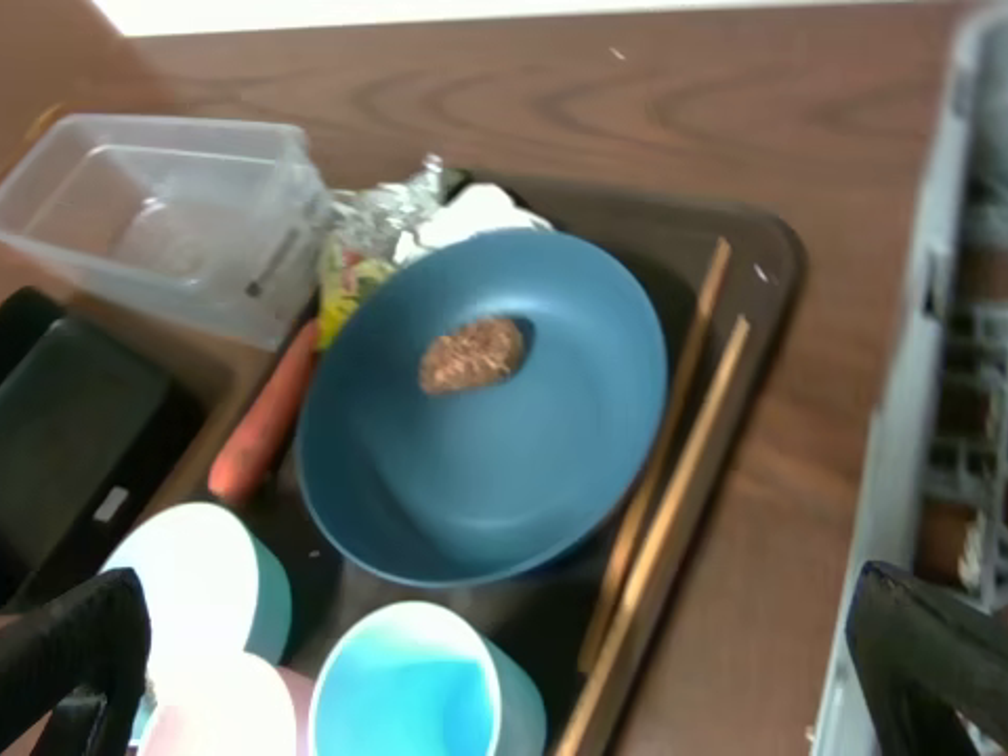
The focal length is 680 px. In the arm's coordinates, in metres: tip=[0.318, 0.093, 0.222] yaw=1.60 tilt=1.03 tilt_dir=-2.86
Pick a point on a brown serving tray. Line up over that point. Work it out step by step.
Brown serving tray: at (662, 232)
Going straight down, the gripper lands at: (723, 734)
Error right in the image: about 0.007 m (as if seen from straight overhead; perspective puts the point's pixel left of the landing spot)
Error up in the image: about 0.269 m
Image right, in the arm's axes = (cos(yaw), sin(yaw)) = (cos(1.60), sin(1.60)) = (-0.029, 1.000)
Image up, in the arm's axes = (-sin(yaw), cos(yaw)) = (-1.000, -0.029)
Move = error right * image right + error up * image up = 0.007 * (-0.029, 1.000) + 0.269 * (-1.000, -0.029) = (-0.269, -0.001) m
Goal = tip + move = (0.318, 0.093) + (-0.269, -0.001) = (0.049, 0.092) m
Distance to move = sqrt((-0.269)^2 + (-0.001)^2) = 0.269 m
Lined up before the move (within 0.02 m)? 0.269 >= 0.02, so no
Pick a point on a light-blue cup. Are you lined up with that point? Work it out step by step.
Light-blue cup: at (423, 694)
Going straight down, the gripper lands at: (723, 734)
Error right in the image: about -0.119 m
Error up in the image: about 0.015 m
Image right, in the arm's axes = (cos(yaw), sin(yaw)) = (cos(1.60), sin(1.60)) = (-0.029, 1.000)
Image up, in the arm's axes = (-sin(yaw), cos(yaw)) = (-1.000, -0.029)
Move = error right * image right + error up * image up = -0.119 * (-0.029, 1.000) + 0.015 * (-1.000, -0.029) = (-0.012, -0.119) m
Goal = tip + move = (0.318, 0.093) + (-0.012, -0.119) = (0.306, -0.026) m
Distance to move = sqrt((-0.012)^2 + (-0.119)^2) = 0.120 m
Lined up (within 0.02 m)? 0.120 >= 0.02, so no
